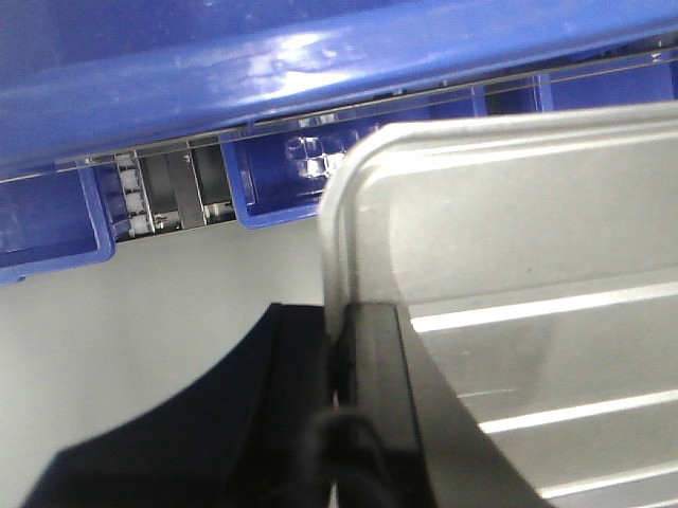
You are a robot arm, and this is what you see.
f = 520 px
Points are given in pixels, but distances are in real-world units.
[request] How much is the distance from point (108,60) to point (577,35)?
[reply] The distance is about 10.2 centimeters.
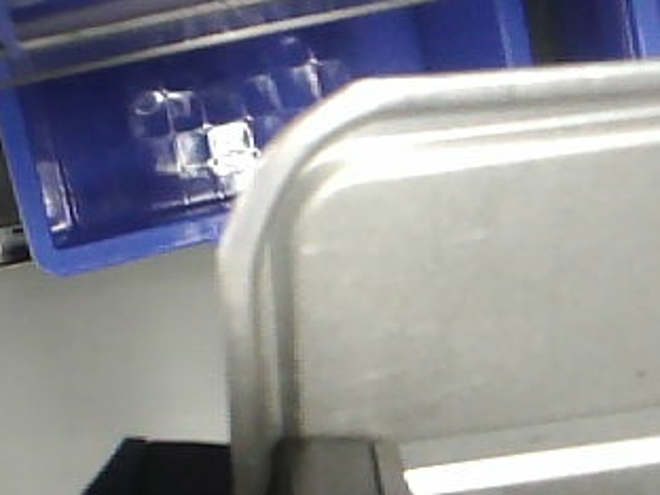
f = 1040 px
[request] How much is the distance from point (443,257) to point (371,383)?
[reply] The distance is about 1.8 centimeters.
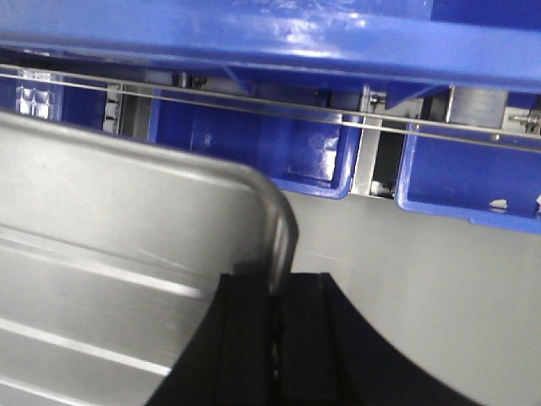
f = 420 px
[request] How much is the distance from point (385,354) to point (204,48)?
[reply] The distance is about 9.5 centimeters.
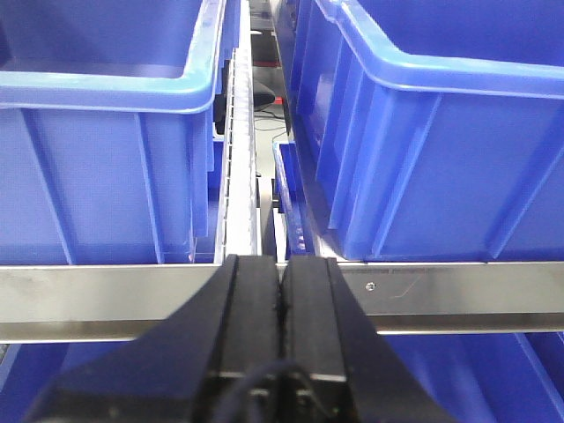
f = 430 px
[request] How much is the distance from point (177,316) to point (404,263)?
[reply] The distance is about 29.8 centimeters.
